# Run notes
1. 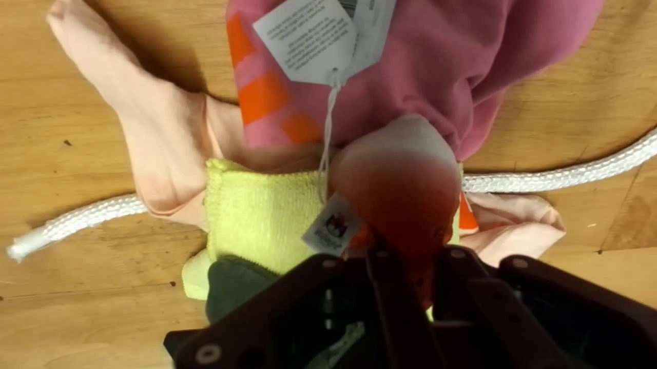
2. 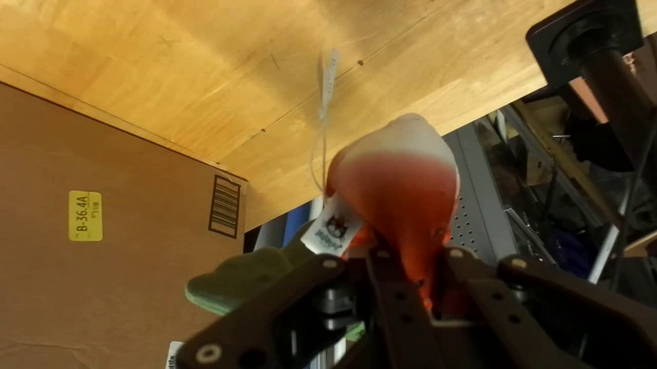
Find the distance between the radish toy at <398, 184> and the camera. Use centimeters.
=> 14.4 cm
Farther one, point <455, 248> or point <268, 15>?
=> point <268, 15>
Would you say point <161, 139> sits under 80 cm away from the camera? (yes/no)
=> yes
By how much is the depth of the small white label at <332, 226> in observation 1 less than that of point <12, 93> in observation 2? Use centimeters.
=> 19.4 cm
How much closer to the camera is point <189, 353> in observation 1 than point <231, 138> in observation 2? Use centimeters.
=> 34.1 cm
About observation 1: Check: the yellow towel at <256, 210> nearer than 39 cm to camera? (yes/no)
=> yes
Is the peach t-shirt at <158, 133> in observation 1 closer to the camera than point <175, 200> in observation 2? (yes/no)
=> yes
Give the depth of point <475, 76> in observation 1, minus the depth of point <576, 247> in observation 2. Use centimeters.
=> -233.3 cm
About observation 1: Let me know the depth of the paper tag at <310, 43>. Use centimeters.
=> 15.4 cm
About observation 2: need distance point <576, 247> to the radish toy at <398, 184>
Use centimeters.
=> 288.5 cm
